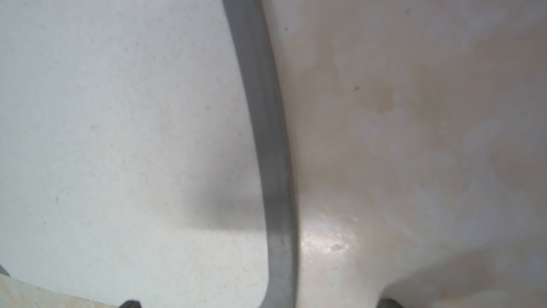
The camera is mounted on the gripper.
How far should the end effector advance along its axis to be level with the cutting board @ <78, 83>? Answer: about 6.4 centimeters
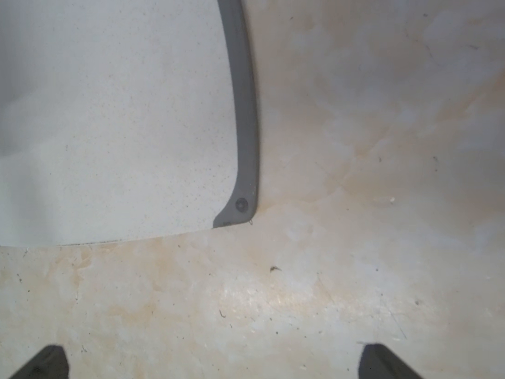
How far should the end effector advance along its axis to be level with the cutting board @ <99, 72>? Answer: about 16.7 centimeters
